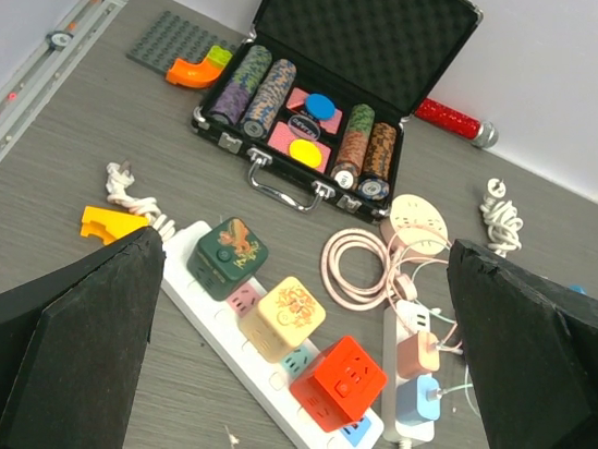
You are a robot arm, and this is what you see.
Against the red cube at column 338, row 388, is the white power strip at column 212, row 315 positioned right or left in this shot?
left
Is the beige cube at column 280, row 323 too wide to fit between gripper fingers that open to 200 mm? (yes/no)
no
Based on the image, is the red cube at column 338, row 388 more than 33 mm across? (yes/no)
yes
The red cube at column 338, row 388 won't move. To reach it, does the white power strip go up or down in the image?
down
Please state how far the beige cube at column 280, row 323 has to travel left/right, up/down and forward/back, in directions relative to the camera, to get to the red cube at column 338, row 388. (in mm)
right: 53 mm, down: 56 mm, back: 12 mm
